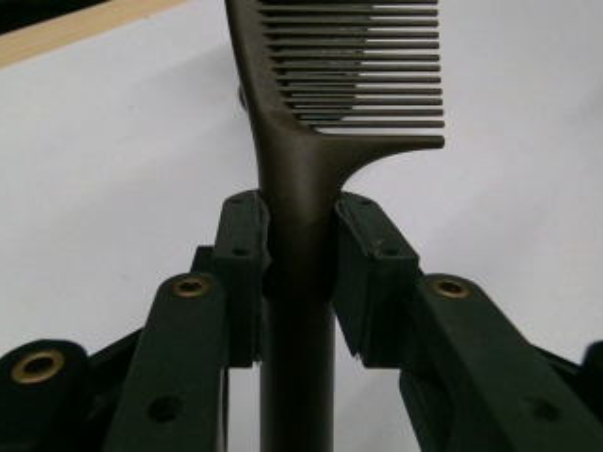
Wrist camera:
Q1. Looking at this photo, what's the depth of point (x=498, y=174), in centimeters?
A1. Depth: 26.1 cm.

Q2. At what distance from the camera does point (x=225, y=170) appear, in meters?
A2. 0.245 m.

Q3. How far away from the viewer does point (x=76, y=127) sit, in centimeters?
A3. About 25.8 cm from the camera.

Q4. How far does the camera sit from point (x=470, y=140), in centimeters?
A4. Around 28.0 cm.

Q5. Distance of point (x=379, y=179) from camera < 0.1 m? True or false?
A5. False.

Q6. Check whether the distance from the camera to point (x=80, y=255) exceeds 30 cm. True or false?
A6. False.

